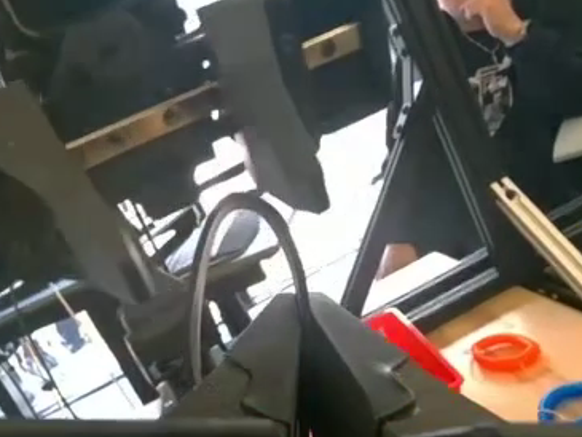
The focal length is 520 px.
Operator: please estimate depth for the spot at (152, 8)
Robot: Looks like 0.170 m.
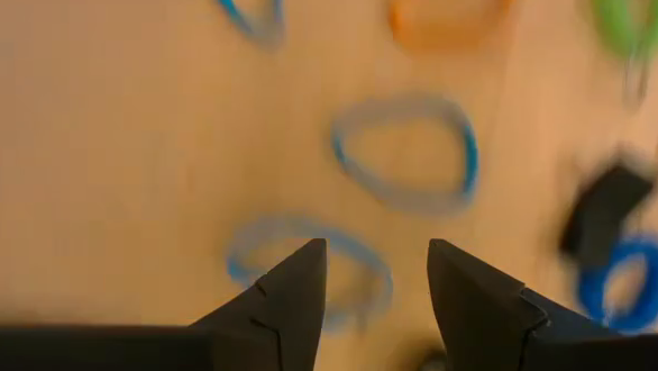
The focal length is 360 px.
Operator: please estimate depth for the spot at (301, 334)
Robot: Looks like 0.072 m.
